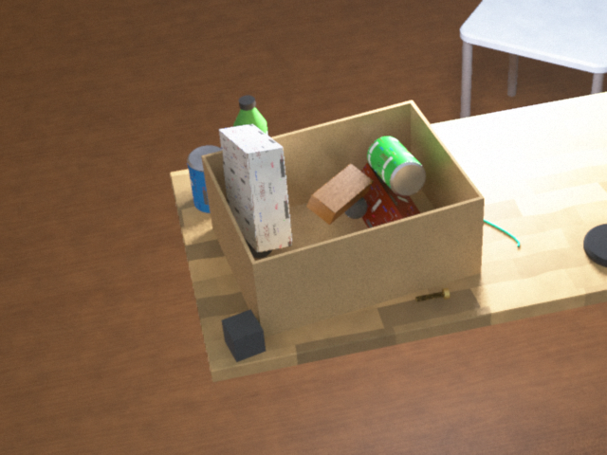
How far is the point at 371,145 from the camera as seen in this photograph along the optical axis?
6.935 ft

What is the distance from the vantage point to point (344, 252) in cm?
191.1

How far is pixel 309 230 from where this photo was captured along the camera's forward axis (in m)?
2.160

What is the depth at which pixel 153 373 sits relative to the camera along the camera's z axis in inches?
119.64

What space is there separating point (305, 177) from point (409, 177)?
23.1cm

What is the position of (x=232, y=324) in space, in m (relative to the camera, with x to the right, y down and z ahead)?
(-0.115, 0.158, 1.927)

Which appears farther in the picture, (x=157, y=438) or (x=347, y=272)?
(x=157, y=438)

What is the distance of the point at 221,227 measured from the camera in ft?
6.802

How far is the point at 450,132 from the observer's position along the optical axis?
7.733ft

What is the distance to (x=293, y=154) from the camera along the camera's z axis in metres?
2.136

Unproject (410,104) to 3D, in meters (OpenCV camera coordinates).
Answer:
(0.194, -0.223, 2.155)

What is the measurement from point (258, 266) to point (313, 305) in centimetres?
14.7

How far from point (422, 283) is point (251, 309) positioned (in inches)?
11.58

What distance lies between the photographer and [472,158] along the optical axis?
7.512ft

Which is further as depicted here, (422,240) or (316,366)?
(316,366)

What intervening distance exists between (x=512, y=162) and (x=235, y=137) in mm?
581
